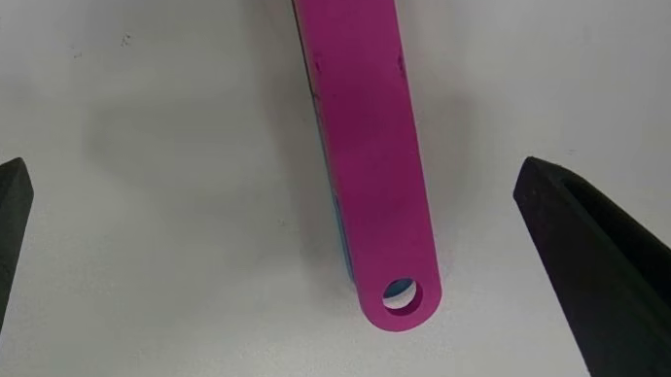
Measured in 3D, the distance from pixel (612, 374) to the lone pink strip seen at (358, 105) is 70 mm.
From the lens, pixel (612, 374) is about 101 mm away.
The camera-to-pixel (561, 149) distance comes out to 166 mm.
